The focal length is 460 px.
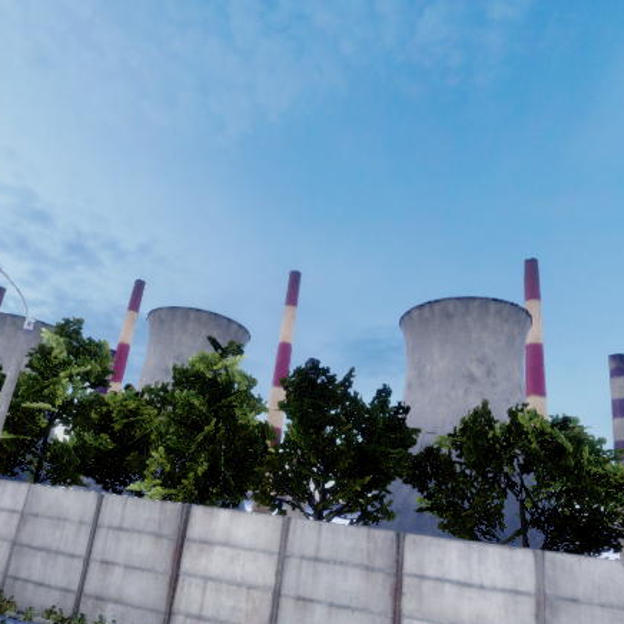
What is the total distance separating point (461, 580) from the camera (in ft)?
32.5

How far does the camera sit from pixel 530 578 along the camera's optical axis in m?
9.57

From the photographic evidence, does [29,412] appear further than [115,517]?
Yes

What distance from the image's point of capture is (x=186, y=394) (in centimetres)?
1749

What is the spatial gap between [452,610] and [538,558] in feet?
7.35

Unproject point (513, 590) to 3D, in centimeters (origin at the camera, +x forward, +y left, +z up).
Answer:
(955, -446, -625)

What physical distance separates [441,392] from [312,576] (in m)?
71.1

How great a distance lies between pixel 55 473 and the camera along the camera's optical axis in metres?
18.9

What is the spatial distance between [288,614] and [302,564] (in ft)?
4.00

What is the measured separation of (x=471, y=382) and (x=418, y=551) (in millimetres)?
71310

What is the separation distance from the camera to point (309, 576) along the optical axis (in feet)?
35.6

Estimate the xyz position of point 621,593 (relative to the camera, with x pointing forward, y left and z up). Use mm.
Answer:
(9064, -6487, -5961)

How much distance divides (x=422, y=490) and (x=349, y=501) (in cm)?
322

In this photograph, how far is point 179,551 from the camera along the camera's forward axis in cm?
1188

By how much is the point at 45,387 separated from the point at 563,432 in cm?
2026

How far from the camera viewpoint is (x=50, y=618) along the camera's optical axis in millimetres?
11864

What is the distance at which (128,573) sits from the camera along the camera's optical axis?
12105mm

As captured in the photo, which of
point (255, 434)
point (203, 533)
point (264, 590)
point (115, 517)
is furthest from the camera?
point (255, 434)

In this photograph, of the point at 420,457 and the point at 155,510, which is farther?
the point at 420,457

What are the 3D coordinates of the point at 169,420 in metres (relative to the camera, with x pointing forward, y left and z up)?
(17.94, 5.77, -4.52)

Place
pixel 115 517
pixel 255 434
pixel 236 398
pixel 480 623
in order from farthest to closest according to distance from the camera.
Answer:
pixel 236 398, pixel 255 434, pixel 115 517, pixel 480 623

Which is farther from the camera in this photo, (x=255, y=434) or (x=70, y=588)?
(x=255, y=434)

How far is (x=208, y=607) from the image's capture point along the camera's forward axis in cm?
1116
